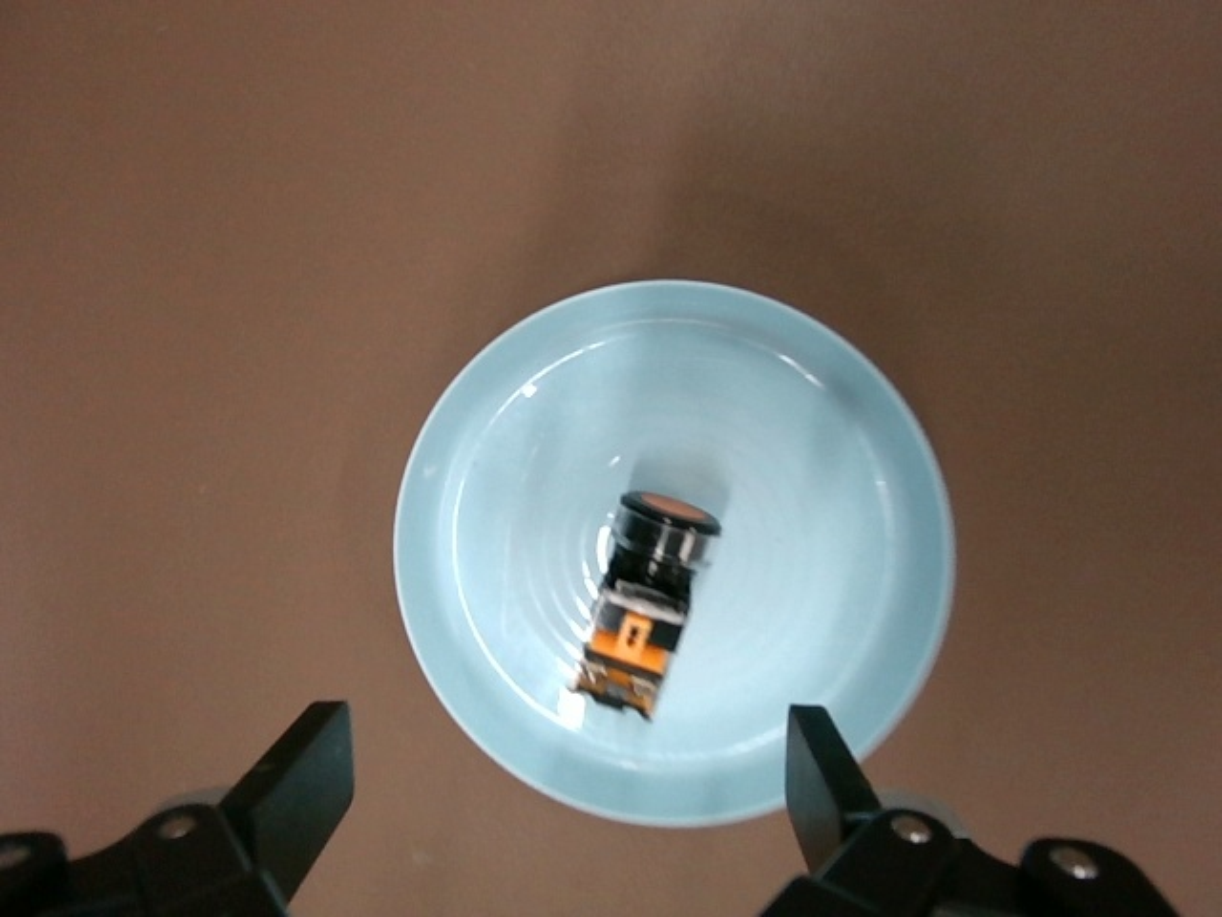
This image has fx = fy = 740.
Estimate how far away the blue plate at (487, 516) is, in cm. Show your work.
True span ~ 18.5 cm
Opposite edges: (436, 694), (908, 409)
Span in the image = sqrt((908 - 436)**2 + (694 - 409)**2) = 551 px
Depth = focal length * true span / span in the image = 740 * 18.5 / 551 = 24.8 cm
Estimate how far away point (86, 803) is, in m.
0.30
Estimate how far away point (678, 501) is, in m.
0.26
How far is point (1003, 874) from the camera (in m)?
0.10
